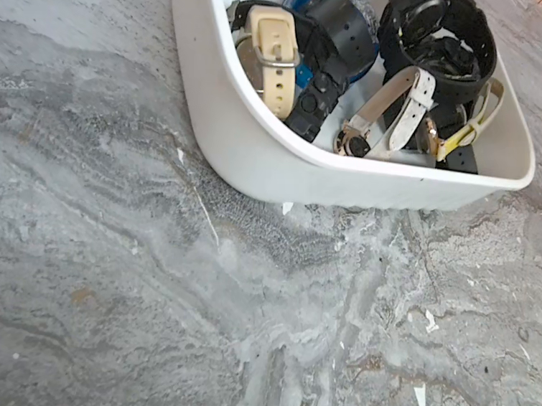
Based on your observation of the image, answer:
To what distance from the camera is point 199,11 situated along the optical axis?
0.23m

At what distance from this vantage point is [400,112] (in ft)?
0.89

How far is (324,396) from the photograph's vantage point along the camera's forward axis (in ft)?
0.77

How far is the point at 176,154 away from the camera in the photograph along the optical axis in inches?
9.80

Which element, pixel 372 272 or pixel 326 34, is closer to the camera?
pixel 326 34

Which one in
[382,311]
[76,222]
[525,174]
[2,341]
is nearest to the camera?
[2,341]

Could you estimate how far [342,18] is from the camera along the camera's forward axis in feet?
0.85

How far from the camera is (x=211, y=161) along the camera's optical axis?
0.25 metres

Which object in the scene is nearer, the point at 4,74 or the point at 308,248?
the point at 4,74

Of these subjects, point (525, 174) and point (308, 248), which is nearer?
point (308, 248)

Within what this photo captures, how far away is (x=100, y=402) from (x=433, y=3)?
272 millimetres

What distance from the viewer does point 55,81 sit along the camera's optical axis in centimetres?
23.5

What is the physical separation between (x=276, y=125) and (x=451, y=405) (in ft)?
0.63

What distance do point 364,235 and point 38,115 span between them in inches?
6.91

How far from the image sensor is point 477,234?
0.36 meters

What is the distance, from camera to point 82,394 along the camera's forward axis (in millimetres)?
188

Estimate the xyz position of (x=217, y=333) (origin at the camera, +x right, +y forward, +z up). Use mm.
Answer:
(-22, 222, -55)

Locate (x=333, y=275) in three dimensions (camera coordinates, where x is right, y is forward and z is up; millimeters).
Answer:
(37, 268, -39)

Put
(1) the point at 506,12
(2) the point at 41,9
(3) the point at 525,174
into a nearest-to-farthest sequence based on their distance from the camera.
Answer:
(2) the point at 41,9
(3) the point at 525,174
(1) the point at 506,12

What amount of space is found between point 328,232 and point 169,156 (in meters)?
0.09

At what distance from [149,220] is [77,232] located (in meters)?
0.03

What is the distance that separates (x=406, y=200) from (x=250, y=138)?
0.386ft

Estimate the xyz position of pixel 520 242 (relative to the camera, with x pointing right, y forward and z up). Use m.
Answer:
(0.216, 0.384, -0.032)
